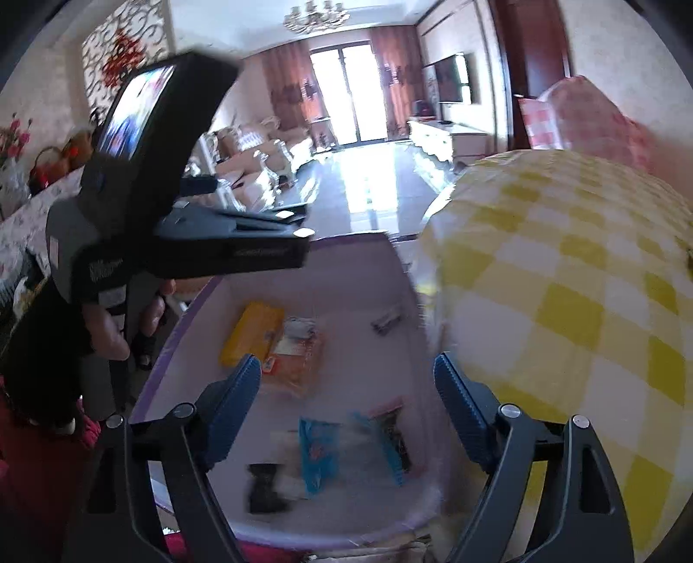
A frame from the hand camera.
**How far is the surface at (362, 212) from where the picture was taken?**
89.8 in

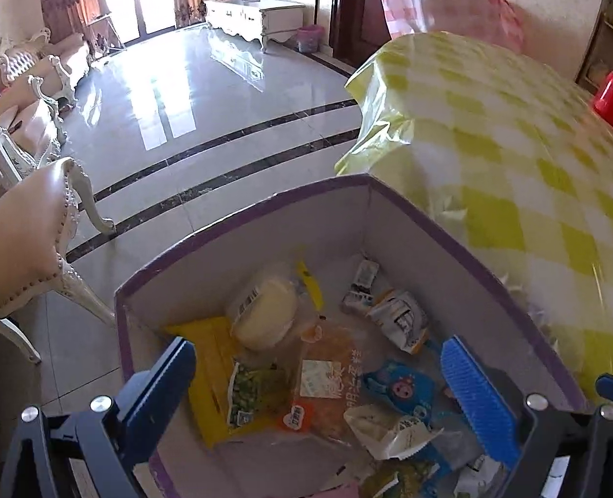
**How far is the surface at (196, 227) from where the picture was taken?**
49.0 in

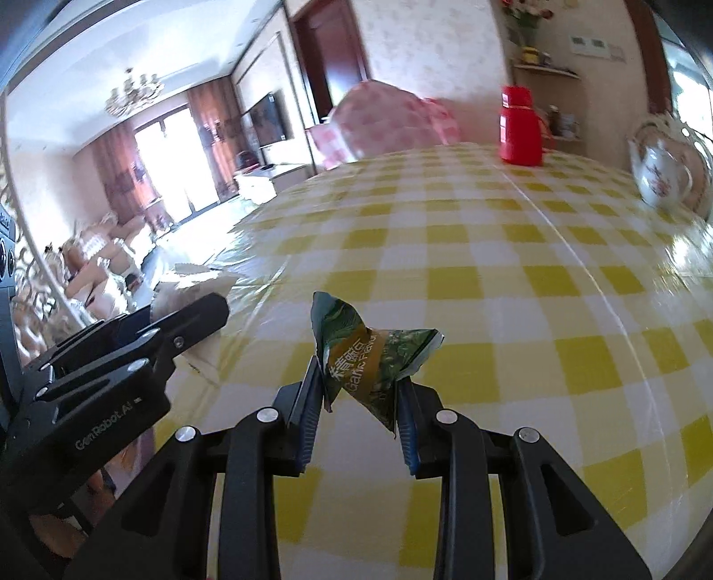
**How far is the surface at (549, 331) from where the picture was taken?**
7.8 in

